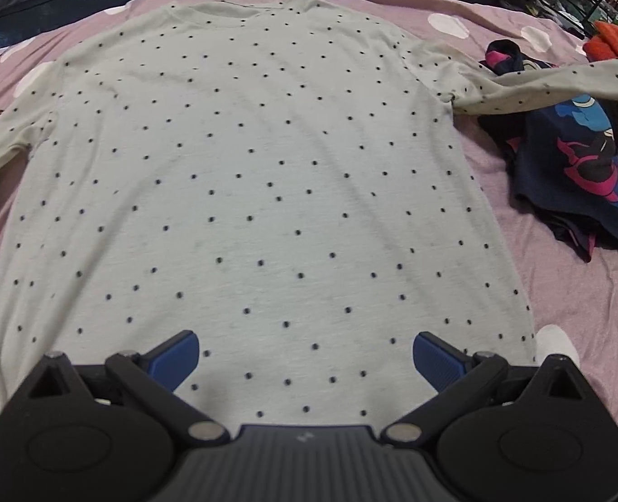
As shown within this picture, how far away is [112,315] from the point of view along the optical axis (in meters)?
0.209

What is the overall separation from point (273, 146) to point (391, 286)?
0.506 feet

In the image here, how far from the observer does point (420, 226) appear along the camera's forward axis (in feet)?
0.883

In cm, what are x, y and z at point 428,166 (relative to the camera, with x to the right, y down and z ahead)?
(11.4, -8.0, 29.8)

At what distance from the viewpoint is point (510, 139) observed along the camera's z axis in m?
0.302

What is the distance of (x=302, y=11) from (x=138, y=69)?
22.4 cm

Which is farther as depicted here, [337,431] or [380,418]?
[380,418]

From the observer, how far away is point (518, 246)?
0.280 meters

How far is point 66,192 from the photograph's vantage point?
0.767 ft

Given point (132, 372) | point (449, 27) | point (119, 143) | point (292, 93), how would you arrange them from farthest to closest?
1. point (449, 27)
2. point (292, 93)
3. point (119, 143)
4. point (132, 372)

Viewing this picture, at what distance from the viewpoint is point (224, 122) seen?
28.6 centimetres

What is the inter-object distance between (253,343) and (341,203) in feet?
0.426

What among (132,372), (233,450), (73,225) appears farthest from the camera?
(73,225)

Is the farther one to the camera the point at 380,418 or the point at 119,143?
the point at 119,143

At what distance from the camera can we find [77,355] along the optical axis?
0.631 feet

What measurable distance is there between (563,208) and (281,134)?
0.297m

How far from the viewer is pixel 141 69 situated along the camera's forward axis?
0.981 ft

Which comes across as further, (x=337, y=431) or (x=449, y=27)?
(x=449, y=27)

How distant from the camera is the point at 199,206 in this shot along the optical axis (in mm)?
252

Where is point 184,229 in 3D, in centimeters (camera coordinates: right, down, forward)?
(-9.5, -1.6, 24.3)

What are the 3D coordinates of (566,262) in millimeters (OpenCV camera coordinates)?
(270, 12, 276)

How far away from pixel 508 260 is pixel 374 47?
0.945 feet

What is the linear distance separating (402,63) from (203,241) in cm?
29.9
